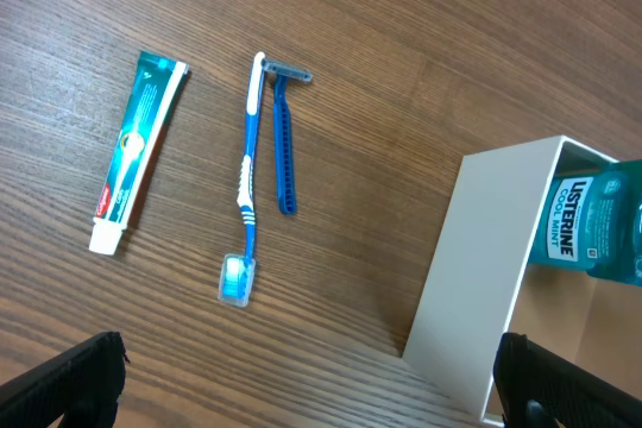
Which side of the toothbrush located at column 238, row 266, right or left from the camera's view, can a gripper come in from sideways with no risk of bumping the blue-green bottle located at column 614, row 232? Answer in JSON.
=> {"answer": "left"}
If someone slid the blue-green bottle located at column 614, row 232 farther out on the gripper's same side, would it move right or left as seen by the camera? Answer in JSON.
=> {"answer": "right"}
